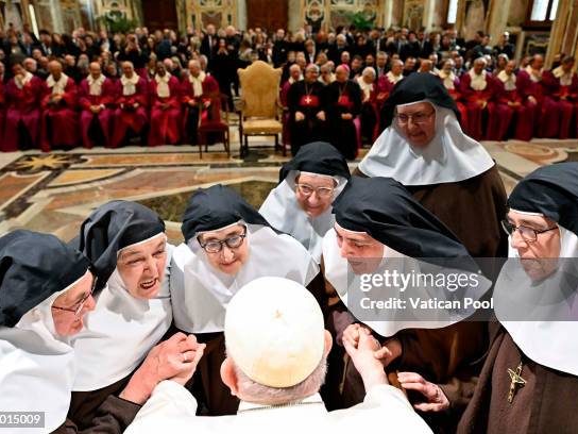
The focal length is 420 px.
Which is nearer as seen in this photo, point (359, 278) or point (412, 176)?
point (359, 278)

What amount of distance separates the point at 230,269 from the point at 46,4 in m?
19.1

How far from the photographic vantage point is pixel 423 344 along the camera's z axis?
69.2 inches

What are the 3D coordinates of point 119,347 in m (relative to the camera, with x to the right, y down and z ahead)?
(-0.69, 0.53, 1.70)

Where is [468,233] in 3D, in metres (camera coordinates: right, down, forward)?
(1.11, 0.10, 2.62)

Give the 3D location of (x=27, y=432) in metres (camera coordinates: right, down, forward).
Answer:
(-0.78, 0.64, 1.25)

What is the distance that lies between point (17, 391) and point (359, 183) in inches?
56.4

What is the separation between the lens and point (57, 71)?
26.7 ft

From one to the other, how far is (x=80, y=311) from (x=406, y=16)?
68.0 feet

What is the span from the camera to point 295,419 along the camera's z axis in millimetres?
1043

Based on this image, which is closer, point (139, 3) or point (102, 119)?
point (102, 119)

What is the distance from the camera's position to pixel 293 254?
6.86 feet

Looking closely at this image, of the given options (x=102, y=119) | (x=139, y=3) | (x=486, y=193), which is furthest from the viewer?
(x=139, y=3)

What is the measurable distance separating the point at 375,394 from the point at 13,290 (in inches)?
44.1

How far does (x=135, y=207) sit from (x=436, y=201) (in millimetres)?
1782

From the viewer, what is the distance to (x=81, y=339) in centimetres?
166

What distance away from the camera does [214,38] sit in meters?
12.9

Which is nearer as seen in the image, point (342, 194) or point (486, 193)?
point (342, 194)

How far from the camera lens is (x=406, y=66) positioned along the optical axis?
364 inches

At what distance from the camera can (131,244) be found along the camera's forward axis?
1713mm

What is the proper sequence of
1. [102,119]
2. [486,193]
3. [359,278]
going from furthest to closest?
[102,119] > [486,193] > [359,278]

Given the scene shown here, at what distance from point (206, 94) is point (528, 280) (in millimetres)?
7037

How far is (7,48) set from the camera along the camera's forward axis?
11.1 metres
